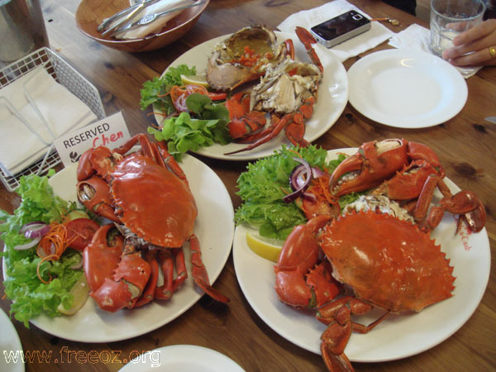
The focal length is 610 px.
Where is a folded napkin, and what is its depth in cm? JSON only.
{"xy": [422, 44], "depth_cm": 100.7}
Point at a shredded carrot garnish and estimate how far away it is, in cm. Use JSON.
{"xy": [54, 242], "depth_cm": 74.2}
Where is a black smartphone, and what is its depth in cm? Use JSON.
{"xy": [341, 28], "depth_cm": 102.2}
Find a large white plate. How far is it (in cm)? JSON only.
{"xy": [394, 325], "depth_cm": 66.7}
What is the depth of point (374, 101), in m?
0.920
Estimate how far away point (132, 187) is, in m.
0.750
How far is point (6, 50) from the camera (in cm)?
93.5
